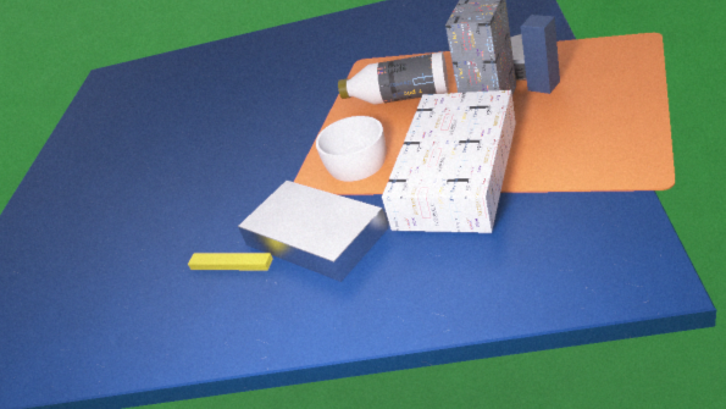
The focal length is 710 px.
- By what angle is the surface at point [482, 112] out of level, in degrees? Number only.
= 0
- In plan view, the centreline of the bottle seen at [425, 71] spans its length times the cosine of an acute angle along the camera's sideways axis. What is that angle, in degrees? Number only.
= 6
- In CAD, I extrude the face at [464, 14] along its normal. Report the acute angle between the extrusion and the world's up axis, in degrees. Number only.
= 0
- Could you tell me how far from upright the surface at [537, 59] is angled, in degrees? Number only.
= 0
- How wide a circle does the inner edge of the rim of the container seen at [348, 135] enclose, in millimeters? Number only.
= 87
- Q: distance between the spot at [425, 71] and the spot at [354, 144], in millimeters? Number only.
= 150
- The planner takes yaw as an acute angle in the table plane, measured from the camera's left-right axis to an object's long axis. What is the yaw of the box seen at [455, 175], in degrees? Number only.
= 73
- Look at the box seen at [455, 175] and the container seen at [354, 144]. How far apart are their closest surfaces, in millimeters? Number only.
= 40
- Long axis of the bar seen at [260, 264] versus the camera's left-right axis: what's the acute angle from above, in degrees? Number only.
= 14
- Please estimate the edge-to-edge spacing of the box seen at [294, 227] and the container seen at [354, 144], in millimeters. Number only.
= 49
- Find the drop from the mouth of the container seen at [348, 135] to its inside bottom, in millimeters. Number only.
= 45
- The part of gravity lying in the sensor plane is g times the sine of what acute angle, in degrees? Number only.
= 52
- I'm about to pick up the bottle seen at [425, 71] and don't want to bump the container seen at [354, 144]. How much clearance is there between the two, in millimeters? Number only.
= 79
